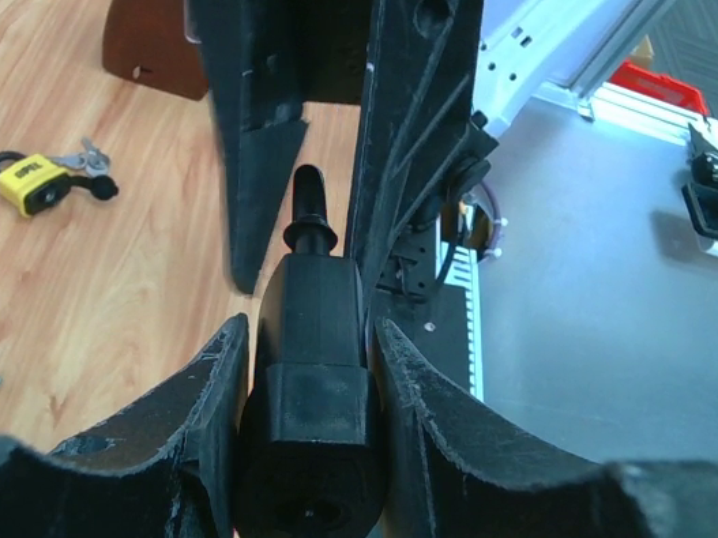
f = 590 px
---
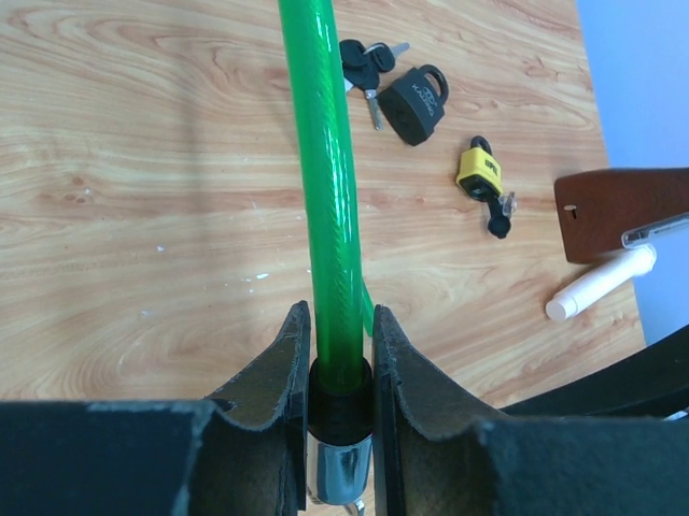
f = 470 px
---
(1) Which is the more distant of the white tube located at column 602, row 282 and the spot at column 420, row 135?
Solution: the white tube located at column 602, row 282
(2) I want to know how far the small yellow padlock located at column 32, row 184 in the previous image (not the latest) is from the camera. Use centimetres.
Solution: 45.0 cm
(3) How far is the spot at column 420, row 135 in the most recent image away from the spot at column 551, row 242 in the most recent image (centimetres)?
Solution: 24.7 cm
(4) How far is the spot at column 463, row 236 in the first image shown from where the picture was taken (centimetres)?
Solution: 61.3 cm
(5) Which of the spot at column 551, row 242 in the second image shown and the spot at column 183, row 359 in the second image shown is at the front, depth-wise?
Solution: the spot at column 183, row 359 in the second image shown
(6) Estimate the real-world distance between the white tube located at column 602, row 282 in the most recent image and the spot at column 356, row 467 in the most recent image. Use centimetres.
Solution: 52.6 cm
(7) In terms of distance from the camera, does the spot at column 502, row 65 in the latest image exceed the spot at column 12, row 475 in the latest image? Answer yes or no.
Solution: yes
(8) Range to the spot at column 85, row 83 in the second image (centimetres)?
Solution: 27.6 cm
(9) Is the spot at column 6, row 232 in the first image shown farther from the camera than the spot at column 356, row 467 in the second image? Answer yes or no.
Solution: yes
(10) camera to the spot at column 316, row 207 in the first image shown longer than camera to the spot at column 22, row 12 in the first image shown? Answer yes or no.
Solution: no
